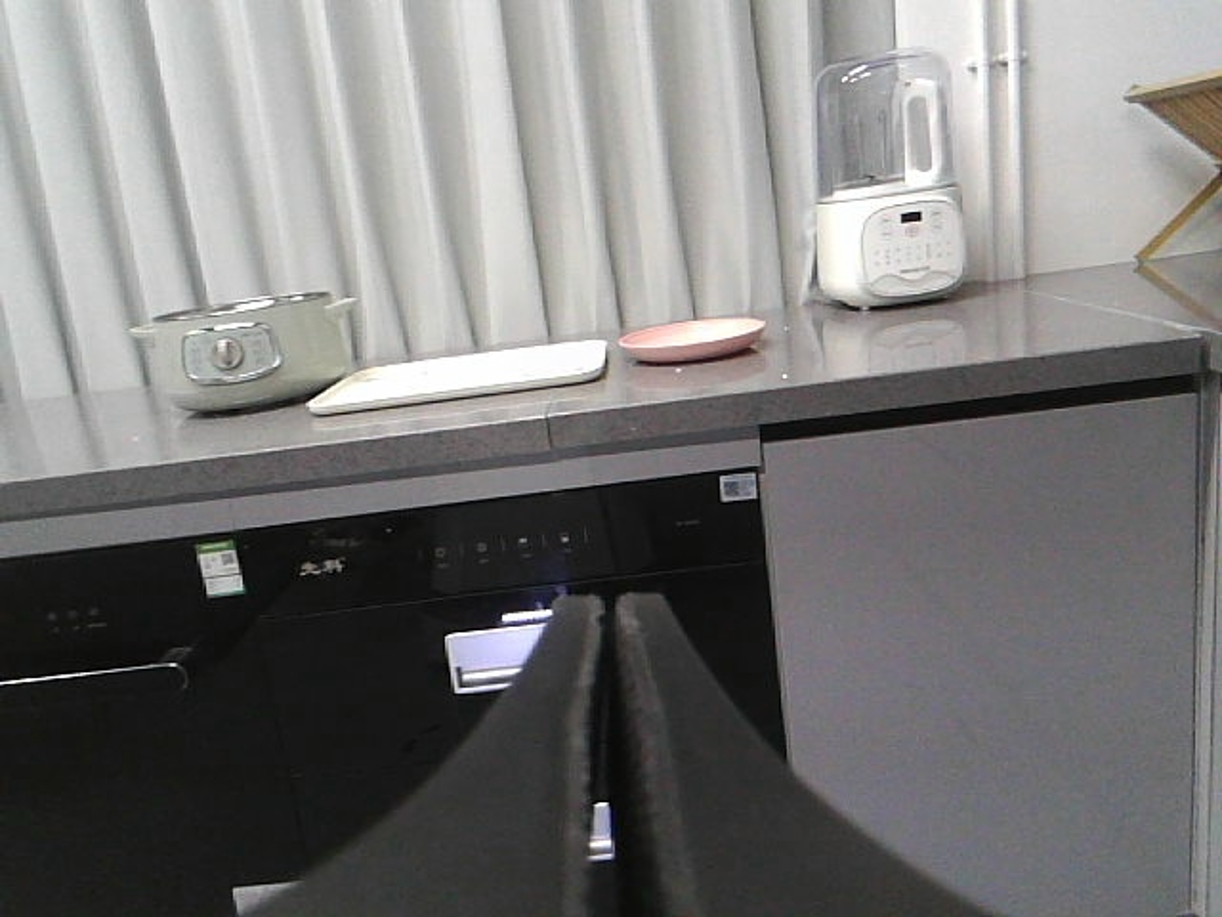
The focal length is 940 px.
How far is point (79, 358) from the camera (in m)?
1.691
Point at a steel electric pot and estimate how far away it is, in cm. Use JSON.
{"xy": [264, 348], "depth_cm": 125.2}
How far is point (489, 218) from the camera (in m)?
1.605
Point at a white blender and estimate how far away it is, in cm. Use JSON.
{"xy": [888, 211], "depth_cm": 138.2}
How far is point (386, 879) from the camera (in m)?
0.062
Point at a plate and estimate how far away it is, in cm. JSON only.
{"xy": [728, 342], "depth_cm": 120.1}
